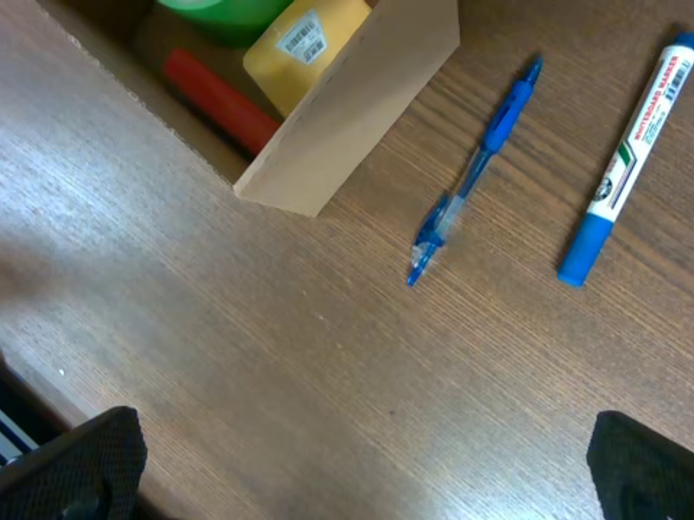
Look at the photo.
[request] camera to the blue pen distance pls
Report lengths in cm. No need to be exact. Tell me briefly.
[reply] It's 27 centimetres away.
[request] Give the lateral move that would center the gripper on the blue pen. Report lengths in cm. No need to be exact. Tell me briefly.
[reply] Probably 6 centimetres right.
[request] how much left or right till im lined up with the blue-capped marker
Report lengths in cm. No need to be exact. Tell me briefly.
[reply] That's 13 centimetres right.
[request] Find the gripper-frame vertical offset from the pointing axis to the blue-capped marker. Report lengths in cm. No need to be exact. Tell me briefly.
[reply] Roughly 2 centimetres up.
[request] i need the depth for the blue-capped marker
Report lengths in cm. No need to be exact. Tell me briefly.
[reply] The blue-capped marker sits about 24 centimetres away.
